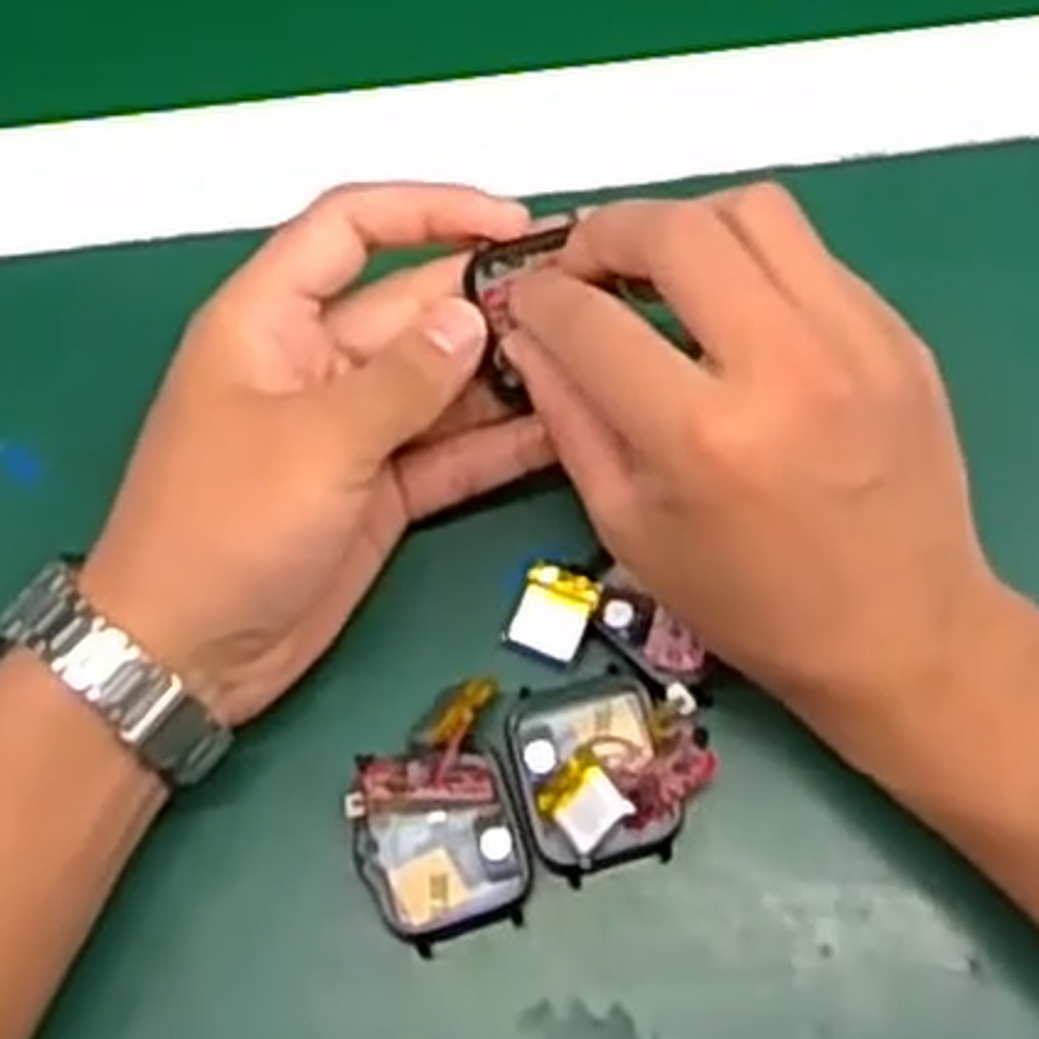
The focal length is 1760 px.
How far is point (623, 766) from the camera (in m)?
0.418
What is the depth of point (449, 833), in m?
0.415
